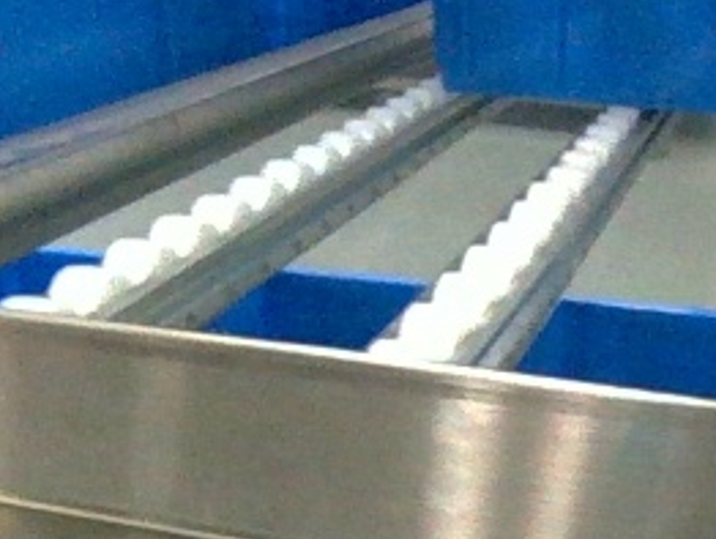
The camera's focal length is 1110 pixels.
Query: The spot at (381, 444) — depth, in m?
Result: Approximately 0.33 meters.
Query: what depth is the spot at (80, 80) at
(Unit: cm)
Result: Approximately 69 centimeters.
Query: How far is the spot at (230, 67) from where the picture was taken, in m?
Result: Approximately 0.80 meters.
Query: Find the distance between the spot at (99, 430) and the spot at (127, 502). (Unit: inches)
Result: Approximately 1 inch.
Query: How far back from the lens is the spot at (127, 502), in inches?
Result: Approximately 15 inches.
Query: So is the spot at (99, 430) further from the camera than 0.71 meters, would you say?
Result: No.
